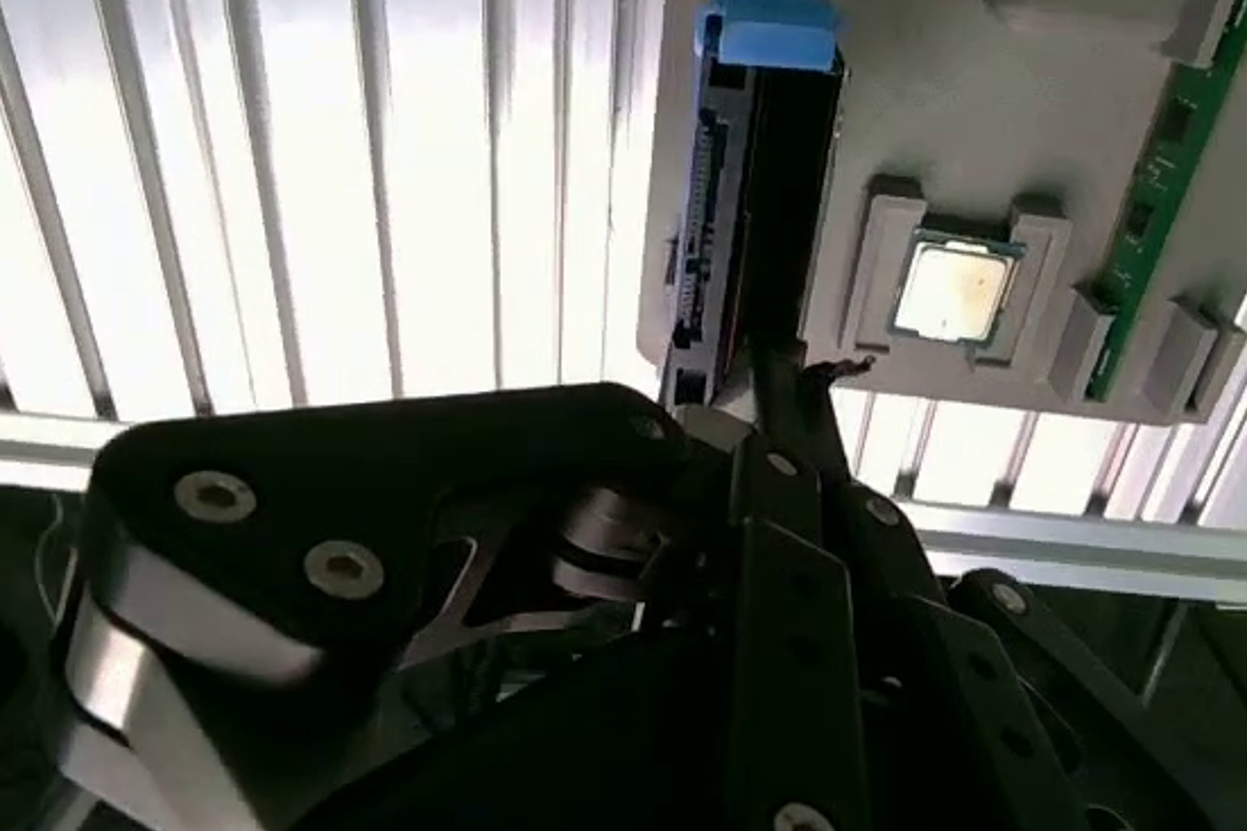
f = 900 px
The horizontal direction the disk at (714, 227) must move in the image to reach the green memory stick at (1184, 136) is right.
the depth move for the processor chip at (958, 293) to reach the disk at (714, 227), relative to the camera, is closer
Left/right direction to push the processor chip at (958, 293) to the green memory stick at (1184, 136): right.
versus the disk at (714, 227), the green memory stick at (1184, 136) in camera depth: farther
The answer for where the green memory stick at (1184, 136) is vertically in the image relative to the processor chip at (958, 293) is up.
